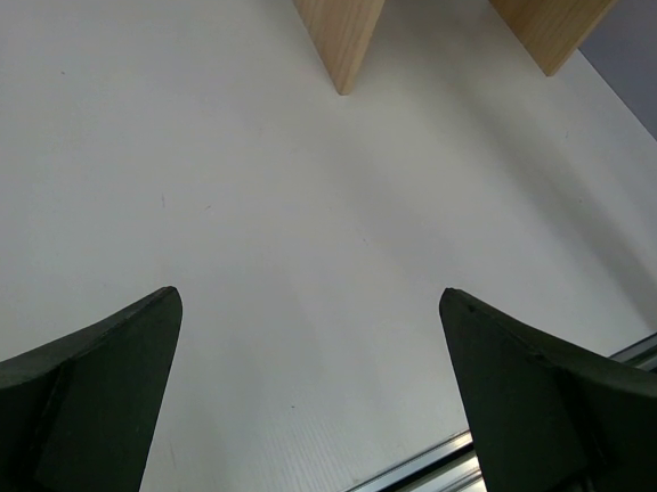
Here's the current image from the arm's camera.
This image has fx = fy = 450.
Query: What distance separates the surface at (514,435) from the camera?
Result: around 3.8 in
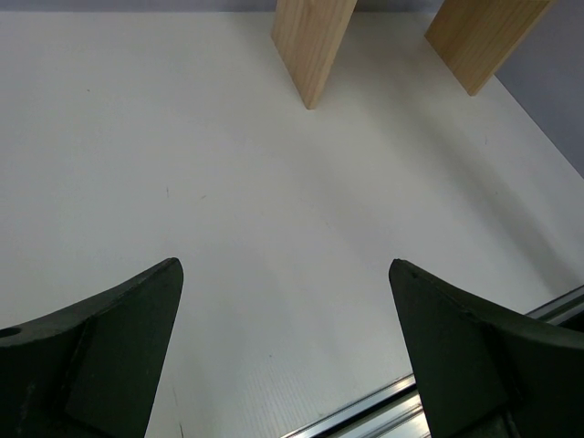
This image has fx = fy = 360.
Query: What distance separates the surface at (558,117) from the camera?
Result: around 30.1 in
